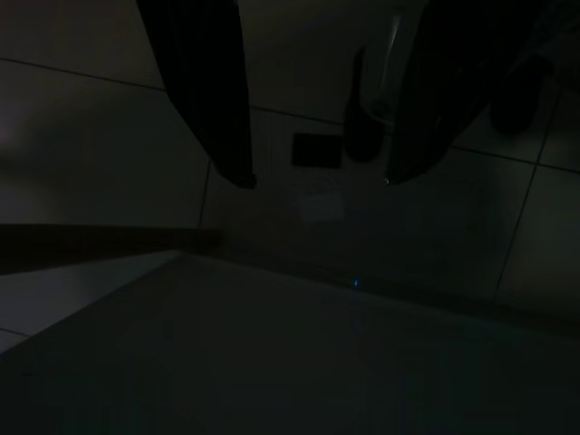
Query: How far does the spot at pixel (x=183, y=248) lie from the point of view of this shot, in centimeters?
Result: About 63.9 cm.
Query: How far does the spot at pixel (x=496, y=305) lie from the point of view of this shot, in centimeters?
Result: About 69.3 cm.
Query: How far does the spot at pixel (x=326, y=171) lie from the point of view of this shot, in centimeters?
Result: About 69.4 cm.
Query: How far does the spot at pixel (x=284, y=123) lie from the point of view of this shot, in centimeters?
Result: About 69.1 cm.
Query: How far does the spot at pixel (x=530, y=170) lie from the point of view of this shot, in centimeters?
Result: About 63.6 cm.
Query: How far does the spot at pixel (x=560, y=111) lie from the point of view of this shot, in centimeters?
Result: About 60.9 cm.
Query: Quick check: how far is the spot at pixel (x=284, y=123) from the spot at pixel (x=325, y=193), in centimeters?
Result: Around 15.7 cm.
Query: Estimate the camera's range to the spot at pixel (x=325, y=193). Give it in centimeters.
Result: Somewhere near 70.3 cm.
